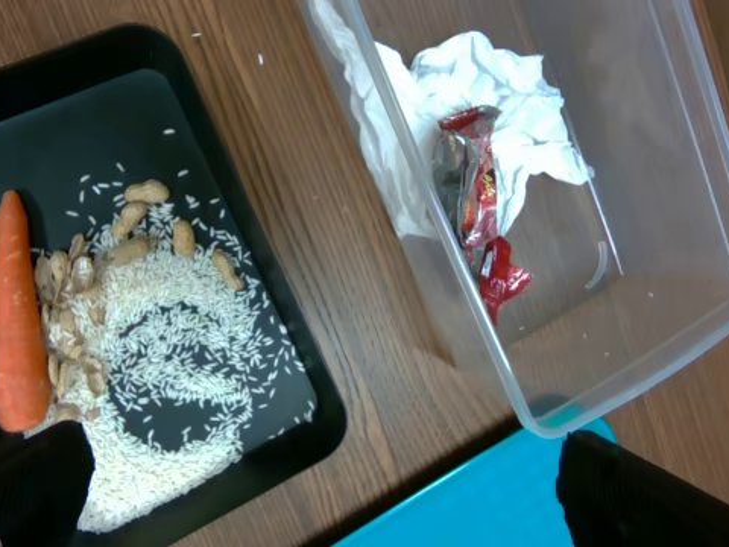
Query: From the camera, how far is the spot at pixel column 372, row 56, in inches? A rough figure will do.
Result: Maybe 10 in.
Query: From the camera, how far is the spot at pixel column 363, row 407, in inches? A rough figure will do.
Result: Maybe 14 in.
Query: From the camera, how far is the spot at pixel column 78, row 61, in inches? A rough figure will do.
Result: Maybe 10 in.
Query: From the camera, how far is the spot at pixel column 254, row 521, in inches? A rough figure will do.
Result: Maybe 13 in.
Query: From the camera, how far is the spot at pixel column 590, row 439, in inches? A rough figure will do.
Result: Maybe 4 in.
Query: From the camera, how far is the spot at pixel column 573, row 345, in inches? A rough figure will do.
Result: Maybe 16 in.
